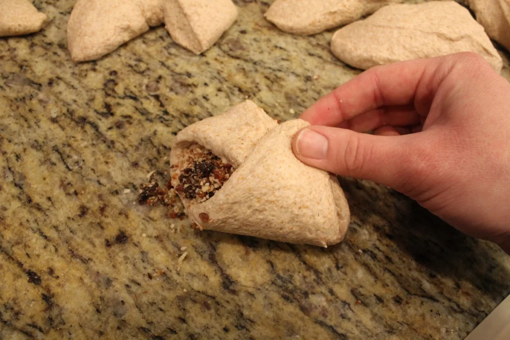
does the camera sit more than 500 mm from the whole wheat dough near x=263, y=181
no
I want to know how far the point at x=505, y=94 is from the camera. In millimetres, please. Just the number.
219
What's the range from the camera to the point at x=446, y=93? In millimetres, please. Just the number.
230
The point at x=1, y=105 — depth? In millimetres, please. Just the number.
285
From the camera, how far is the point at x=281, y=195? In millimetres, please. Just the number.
221
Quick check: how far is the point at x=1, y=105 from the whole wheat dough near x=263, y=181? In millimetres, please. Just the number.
172
